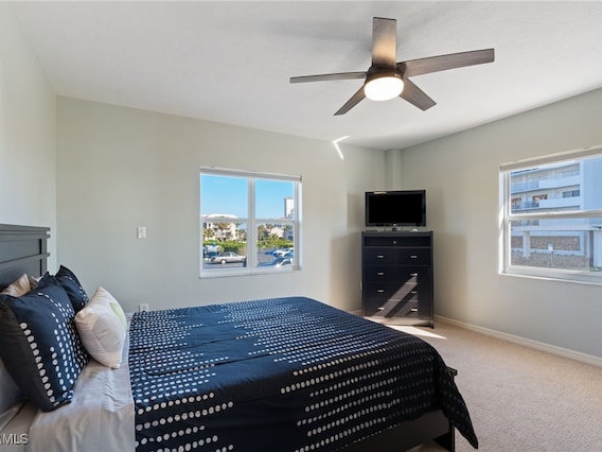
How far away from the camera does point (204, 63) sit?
232cm

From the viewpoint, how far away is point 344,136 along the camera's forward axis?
4.17 metres

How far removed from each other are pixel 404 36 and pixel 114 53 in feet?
6.79

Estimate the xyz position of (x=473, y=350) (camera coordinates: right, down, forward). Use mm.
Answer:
(1821, 1319, 3221)

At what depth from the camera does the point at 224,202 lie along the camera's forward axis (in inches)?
148

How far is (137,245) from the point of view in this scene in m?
3.16

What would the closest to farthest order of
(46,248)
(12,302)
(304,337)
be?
1. (12,302)
2. (304,337)
3. (46,248)

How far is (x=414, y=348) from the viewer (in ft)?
5.78

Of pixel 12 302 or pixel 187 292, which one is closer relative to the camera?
pixel 12 302

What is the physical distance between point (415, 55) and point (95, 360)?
277 centimetres

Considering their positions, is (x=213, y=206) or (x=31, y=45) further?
(x=213, y=206)

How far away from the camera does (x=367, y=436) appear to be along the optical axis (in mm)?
1490

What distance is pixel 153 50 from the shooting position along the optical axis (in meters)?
2.15

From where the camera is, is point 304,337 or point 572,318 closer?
point 304,337

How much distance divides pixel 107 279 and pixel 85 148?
1.34m

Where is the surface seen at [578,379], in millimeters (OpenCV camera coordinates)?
(2341, 1295, 2592)

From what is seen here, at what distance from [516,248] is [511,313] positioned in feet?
2.46

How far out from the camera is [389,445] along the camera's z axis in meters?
1.56

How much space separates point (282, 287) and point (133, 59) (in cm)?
290

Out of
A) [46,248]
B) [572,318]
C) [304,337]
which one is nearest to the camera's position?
[304,337]

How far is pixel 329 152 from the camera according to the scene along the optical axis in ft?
14.4

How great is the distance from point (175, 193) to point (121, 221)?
2.02 feet

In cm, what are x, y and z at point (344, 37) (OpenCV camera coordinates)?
(30, -128, 204)
